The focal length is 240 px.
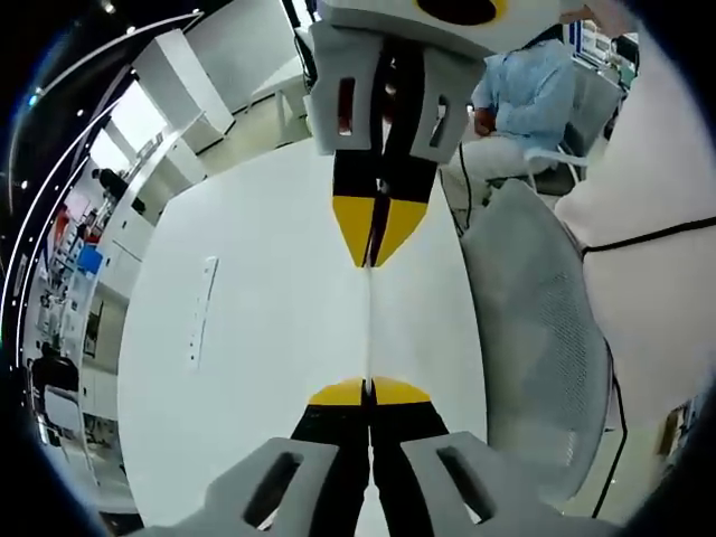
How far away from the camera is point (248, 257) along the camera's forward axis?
0.513 m

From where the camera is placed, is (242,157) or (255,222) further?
(242,157)

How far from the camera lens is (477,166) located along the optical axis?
77.1 centimetres

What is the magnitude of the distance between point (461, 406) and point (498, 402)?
2.46 inches

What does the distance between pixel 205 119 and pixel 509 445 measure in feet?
14.530

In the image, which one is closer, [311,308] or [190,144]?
[311,308]

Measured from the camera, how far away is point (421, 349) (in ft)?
1.117

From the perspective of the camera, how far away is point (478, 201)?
97.5 cm

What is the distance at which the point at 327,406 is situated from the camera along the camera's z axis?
0.080 metres

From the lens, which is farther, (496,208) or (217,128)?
(217,128)

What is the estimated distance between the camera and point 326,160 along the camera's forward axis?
2.024 ft

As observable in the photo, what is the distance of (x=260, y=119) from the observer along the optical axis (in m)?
2.937

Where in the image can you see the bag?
(368, 324)

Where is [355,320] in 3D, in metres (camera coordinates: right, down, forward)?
(-0.016, 0.086, 0.387)

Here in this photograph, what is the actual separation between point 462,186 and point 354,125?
3.090 ft

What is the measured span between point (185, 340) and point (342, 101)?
628mm

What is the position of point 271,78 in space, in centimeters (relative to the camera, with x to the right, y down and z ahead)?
(-97.1, -197.4, 172.8)

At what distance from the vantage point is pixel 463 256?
41.0cm
